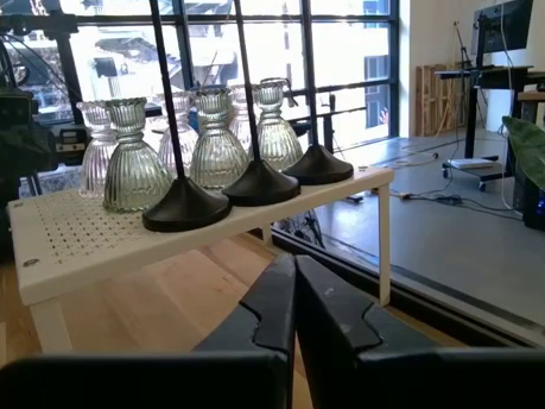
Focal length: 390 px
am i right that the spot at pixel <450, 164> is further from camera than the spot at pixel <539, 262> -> yes
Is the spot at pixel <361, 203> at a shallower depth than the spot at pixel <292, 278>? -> no
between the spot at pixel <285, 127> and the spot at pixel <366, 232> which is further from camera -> the spot at pixel <366, 232>
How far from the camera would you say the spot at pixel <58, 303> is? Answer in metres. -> 0.22 m
